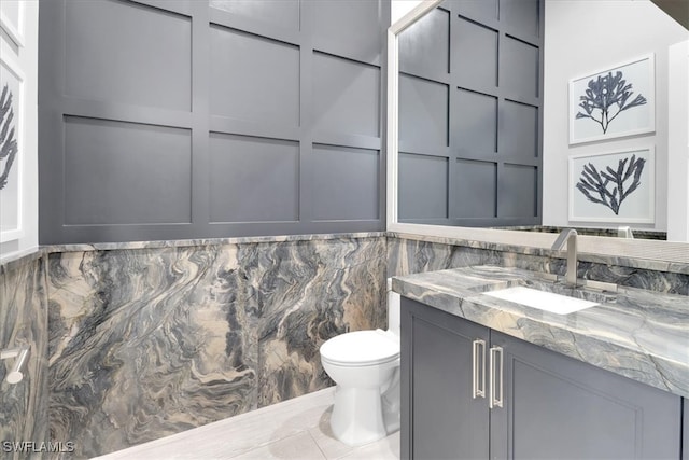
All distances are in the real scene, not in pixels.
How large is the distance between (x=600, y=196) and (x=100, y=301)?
2.26 m

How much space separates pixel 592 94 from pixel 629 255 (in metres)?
0.67

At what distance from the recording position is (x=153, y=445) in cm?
172

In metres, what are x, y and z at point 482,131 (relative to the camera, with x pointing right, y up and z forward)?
(0.74, 0.53, 1.83)

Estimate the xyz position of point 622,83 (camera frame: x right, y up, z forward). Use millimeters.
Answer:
(1051, 553, 1284)

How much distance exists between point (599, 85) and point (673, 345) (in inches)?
42.8

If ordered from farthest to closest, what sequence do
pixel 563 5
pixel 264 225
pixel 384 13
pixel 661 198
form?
1. pixel 384 13
2. pixel 264 225
3. pixel 563 5
4. pixel 661 198

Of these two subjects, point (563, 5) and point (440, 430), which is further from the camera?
point (563, 5)

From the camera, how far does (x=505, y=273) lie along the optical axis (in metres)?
1.55

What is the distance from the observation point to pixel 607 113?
1.34m

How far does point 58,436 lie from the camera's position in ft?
5.06

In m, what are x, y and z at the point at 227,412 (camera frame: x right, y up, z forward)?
(-0.66, -1.02, 1.92)

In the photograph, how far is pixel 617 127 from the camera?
51.4 inches

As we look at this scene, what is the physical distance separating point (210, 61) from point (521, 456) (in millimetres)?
2153

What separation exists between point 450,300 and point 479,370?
0.23 m

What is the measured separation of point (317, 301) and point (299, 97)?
1.28 m

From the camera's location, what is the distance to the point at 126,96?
1656 mm

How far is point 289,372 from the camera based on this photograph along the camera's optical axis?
2104 mm

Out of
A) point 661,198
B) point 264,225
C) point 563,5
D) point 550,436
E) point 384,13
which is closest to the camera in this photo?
point 550,436

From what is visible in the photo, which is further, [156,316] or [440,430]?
[156,316]

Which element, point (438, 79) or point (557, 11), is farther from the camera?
point (438, 79)

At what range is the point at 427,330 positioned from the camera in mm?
1296

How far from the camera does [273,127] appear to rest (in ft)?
6.57
